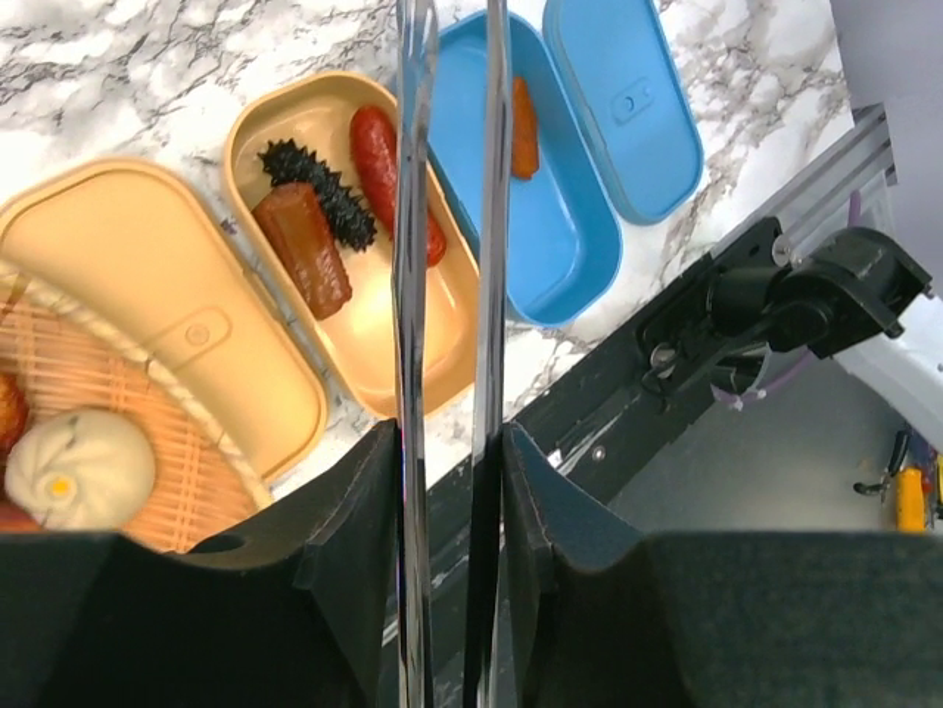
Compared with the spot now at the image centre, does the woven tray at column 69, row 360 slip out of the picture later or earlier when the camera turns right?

earlier

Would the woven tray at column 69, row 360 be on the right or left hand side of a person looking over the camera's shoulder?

left

